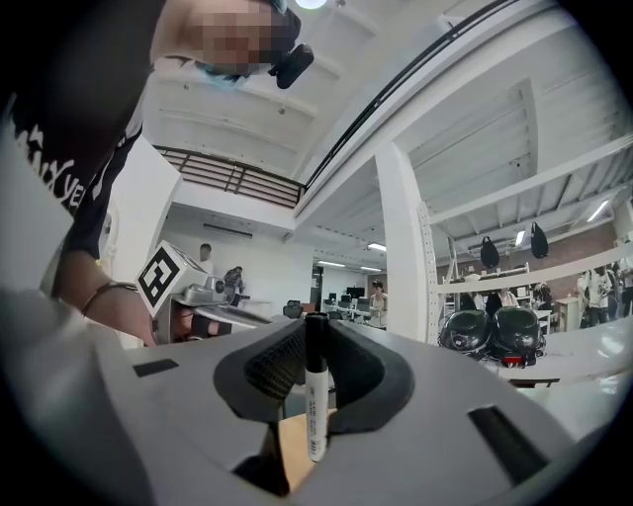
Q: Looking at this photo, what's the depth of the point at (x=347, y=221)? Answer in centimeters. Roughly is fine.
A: Around 316 centimeters
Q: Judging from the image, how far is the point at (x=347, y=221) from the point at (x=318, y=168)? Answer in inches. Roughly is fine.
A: Around 52 inches
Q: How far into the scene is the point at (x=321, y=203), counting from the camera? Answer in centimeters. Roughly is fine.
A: Around 214 centimeters
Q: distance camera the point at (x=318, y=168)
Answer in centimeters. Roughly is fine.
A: Around 301 centimeters
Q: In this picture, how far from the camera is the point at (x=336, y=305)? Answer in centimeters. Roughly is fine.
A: Around 510 centimeters
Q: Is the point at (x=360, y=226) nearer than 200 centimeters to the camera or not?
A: No
